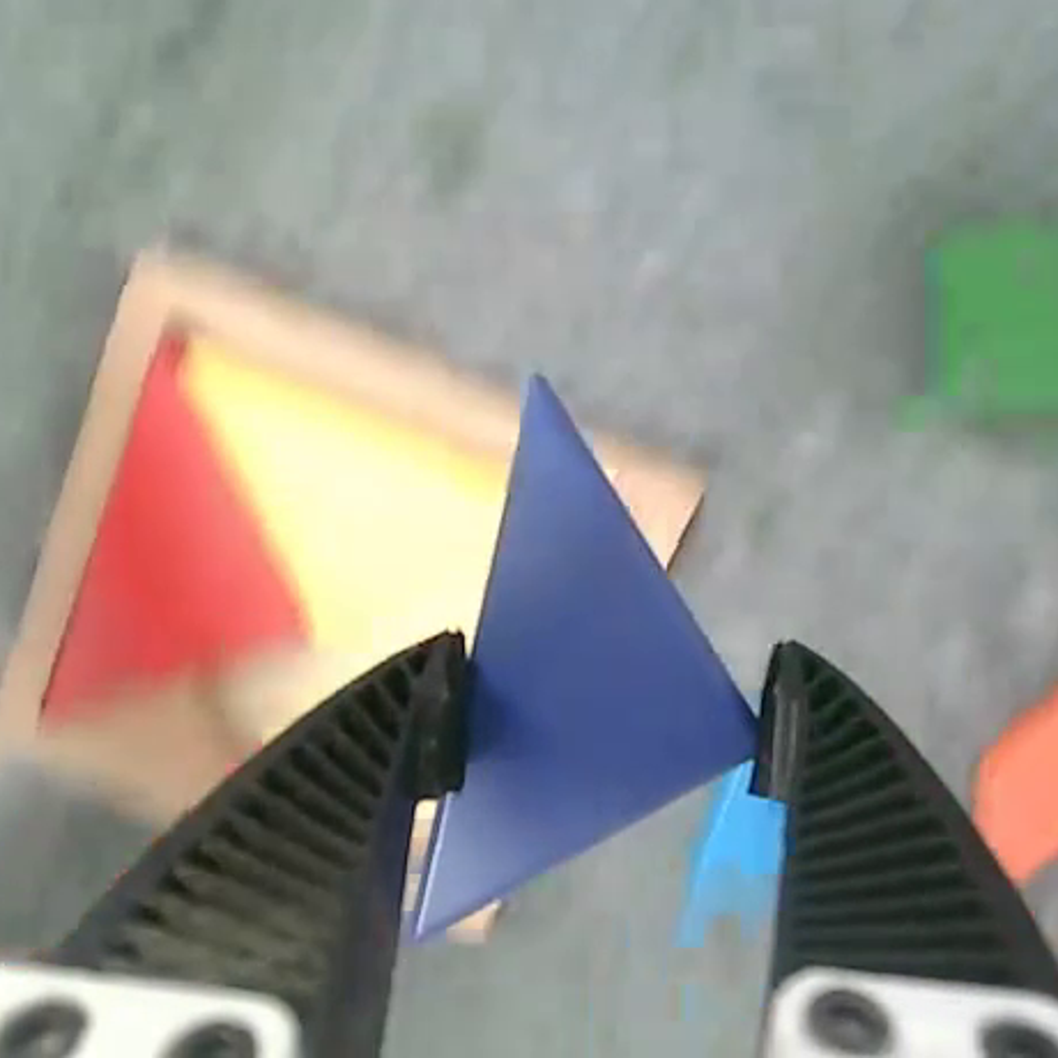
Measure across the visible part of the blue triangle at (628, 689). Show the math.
Actual span ~ 3.4 cm
Edge pixels: (473, 656), (752, 716)
Apparent span = sqrt((752 - 473)**2 + (716 - 656)**2) = 285 px
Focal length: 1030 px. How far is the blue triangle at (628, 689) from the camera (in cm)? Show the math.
Depth = focal length * actual span / apparent span = 1030 * 3.4 / 285 = 12.3 cm
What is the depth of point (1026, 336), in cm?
19.9
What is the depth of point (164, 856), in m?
0.088
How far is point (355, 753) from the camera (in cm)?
10.4
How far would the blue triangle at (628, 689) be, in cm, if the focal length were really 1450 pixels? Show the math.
Depth = focal length * actual span / apparent span = 1450 * 3.4 / 285 = 17.3 cm
